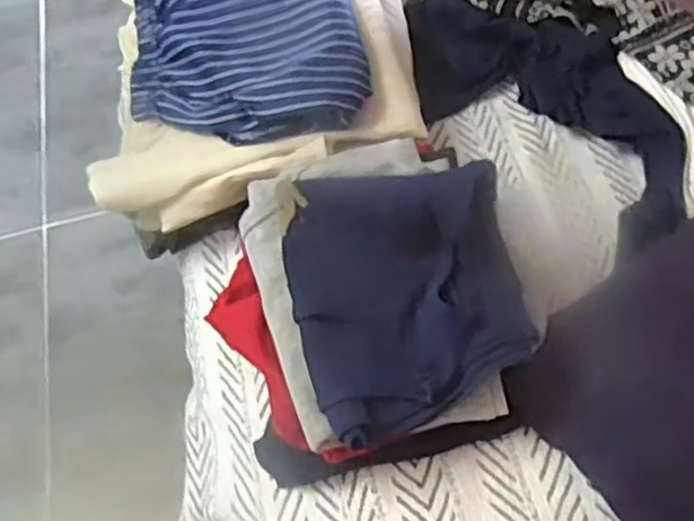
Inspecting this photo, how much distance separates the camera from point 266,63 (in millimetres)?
588

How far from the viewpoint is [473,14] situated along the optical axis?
2.134 feet

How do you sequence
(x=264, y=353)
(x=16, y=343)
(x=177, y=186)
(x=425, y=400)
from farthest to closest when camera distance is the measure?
(x=16, y=343) > (x=177, y=186) > (x=264, y=353) > (x=425, y=400)

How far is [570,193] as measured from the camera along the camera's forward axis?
609 mm

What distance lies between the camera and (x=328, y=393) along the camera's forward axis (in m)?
0.471

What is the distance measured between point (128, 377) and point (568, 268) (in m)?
0.578

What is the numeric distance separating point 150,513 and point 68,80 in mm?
734

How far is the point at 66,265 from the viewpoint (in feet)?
3.545

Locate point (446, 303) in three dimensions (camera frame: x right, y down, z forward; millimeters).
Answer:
(63, 27, 474)

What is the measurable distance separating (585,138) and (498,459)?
0.290 meters

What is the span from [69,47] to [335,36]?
0.878 m

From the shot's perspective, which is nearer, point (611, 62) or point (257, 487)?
point (257, 487)

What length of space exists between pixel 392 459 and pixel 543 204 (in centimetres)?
23.9

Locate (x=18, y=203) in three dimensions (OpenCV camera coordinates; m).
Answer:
(-0.528, -0.092, 1.222)

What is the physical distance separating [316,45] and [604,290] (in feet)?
0.938

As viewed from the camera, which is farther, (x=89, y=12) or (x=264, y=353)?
(x=89, y=12)

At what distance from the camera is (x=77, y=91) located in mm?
1231

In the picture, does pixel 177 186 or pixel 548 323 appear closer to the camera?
pixel 548 323

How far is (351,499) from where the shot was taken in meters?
0.511

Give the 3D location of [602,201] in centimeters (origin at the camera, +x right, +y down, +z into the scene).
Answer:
(20.7, -4.8, 60.3)

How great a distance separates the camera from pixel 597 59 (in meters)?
0.621

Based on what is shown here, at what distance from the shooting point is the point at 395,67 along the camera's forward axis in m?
0.606

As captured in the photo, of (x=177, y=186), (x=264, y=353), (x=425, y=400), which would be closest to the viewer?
(x=425, y=400)
